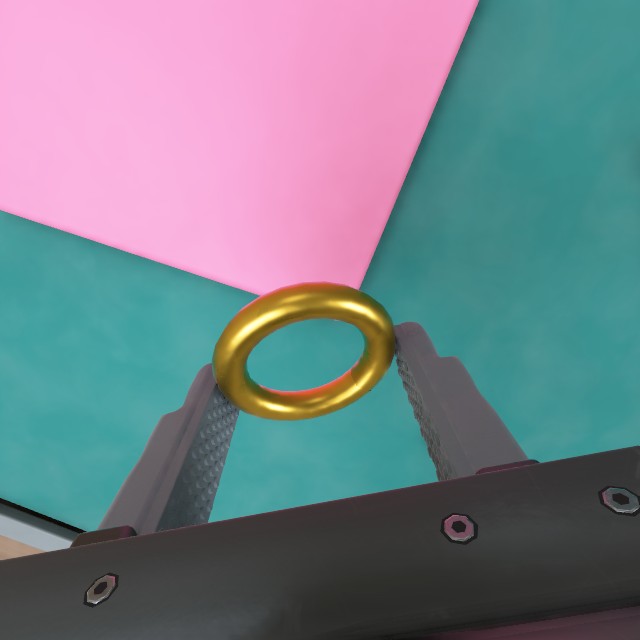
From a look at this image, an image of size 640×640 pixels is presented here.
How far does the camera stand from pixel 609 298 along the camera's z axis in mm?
243

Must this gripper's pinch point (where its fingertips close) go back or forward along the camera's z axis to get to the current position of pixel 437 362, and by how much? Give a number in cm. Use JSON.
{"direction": "back", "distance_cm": 3.7}

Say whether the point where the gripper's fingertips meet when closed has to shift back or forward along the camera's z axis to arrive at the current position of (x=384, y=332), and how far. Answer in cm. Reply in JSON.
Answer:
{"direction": "back", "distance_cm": 2.3}

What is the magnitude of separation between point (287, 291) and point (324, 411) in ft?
0.18

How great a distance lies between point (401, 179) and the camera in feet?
0.67

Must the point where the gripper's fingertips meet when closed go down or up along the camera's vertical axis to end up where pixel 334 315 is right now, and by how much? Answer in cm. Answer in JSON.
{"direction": "up", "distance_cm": 1.8}

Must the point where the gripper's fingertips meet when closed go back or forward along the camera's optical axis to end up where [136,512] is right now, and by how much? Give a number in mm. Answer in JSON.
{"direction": "back", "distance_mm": 65}

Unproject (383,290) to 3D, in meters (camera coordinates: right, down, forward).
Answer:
(0.037, -0.017, 0.239)

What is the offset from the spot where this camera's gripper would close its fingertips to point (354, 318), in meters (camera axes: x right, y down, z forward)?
(0.013, -0.018, -0.031)

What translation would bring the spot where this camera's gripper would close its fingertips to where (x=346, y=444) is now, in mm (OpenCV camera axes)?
(21, 69, 130)

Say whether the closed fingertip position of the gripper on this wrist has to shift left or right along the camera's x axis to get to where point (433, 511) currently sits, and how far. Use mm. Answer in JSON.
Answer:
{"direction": "right", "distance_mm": 18}

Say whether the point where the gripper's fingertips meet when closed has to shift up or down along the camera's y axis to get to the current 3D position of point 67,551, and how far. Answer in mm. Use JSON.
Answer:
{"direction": "down", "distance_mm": 20}

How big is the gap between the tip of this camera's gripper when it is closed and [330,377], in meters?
0.11

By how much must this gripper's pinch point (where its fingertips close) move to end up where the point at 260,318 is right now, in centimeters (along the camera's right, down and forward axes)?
(-1.4, -1.8, -3.8)

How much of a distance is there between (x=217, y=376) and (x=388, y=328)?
0.182 feet

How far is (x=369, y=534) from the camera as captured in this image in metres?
0.06

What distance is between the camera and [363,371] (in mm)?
143

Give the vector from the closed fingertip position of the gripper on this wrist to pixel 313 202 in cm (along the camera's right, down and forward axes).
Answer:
(-0.1, -7.6, 5.4)

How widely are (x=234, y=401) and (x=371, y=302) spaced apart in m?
0.06

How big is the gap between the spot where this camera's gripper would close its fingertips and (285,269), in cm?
8.2
